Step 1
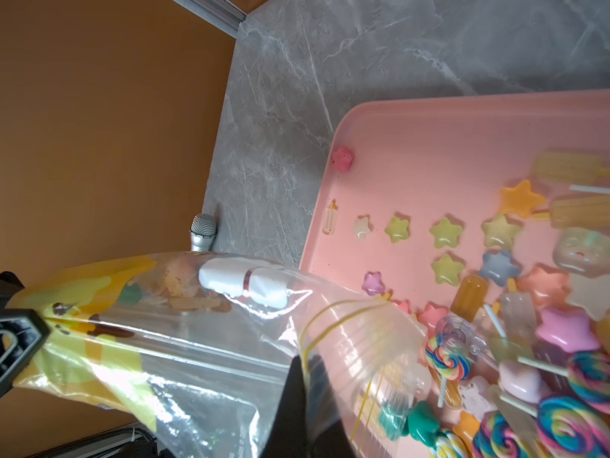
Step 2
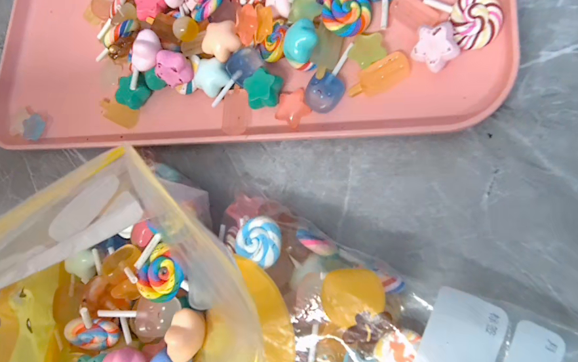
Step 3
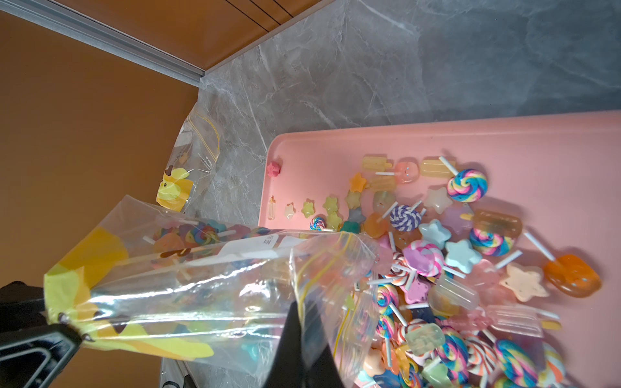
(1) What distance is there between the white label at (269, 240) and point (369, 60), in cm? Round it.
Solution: 24 centimeters
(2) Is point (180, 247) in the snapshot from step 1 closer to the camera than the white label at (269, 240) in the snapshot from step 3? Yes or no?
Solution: No
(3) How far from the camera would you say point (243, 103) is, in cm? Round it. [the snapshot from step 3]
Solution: 45 centimeters
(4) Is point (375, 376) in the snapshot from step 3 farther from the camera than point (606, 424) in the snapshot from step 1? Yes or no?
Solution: Yes
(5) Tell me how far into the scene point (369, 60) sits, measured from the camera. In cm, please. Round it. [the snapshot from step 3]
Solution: 26 centimeters
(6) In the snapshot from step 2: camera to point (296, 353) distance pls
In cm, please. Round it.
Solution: 20 centimeters
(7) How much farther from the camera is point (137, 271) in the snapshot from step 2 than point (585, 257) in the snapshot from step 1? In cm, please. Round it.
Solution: 11 centimeters
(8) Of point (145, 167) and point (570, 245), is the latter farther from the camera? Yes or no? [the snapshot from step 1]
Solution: No
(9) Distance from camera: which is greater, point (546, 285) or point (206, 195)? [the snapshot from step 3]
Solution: Point (206, 195)
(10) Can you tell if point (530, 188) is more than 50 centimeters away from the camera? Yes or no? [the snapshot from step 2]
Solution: No
